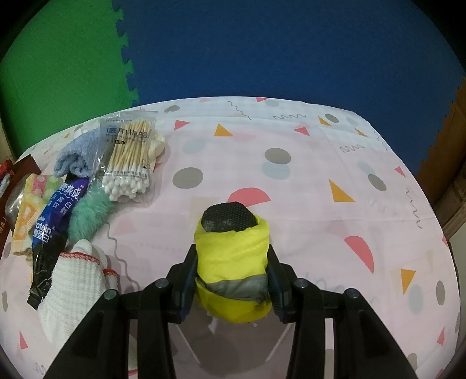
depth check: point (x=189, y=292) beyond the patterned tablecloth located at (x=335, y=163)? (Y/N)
N

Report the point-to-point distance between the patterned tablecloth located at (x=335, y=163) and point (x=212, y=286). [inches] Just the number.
7.9

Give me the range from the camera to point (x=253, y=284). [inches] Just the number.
3.4

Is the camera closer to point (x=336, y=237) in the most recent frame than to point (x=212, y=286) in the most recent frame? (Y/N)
N

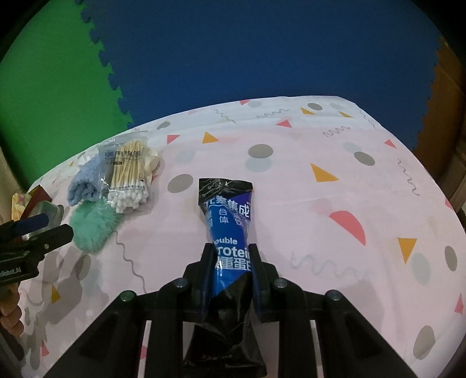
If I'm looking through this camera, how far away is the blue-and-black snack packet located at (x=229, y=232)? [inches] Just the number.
4.5

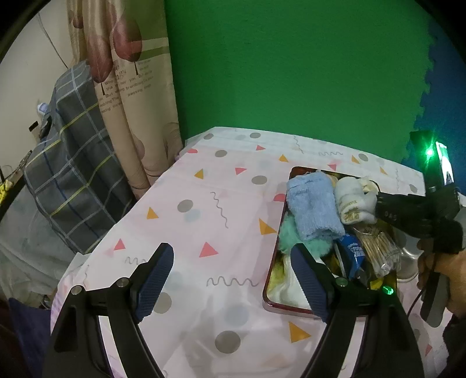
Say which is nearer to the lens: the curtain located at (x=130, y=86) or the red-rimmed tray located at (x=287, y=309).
red-rimmed tray

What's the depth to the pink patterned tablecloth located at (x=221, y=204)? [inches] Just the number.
12.8

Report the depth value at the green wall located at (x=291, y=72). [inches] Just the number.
14.4

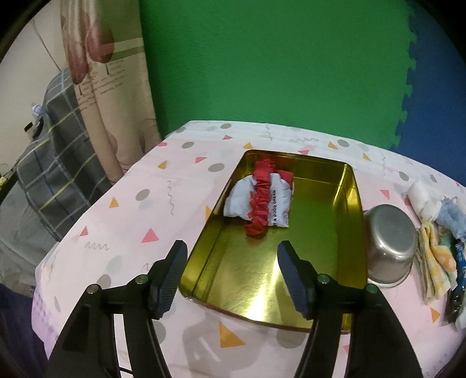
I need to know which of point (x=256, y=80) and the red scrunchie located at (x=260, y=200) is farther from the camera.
point (x=256, y=80)

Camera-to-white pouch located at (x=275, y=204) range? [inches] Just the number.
9.3

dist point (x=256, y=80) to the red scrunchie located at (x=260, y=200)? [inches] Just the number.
13.6

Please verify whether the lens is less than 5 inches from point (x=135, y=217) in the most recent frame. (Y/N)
N

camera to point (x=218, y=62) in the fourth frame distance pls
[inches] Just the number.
15.5

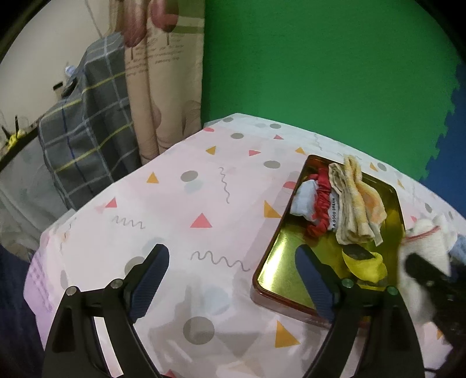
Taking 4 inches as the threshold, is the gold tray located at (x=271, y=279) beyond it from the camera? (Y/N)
Y

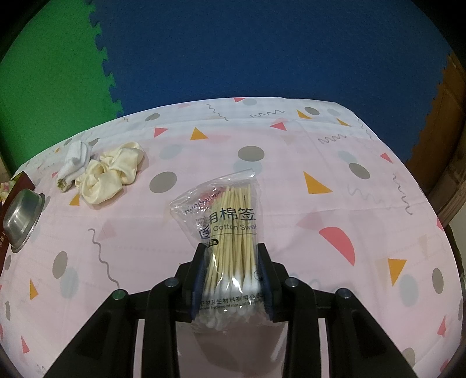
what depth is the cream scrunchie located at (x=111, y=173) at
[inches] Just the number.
6.6

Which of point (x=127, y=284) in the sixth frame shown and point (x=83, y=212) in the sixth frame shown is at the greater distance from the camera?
point (x=83, y=212) in the sixth frame shown

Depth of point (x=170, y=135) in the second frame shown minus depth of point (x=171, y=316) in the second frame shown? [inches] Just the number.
9.3

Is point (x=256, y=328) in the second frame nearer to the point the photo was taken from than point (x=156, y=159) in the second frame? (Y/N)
Y

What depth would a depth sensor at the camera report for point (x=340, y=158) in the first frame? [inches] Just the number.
8.0

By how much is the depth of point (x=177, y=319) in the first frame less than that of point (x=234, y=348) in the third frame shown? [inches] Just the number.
3.9

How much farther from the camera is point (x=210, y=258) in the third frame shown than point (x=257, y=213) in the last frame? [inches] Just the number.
4.1

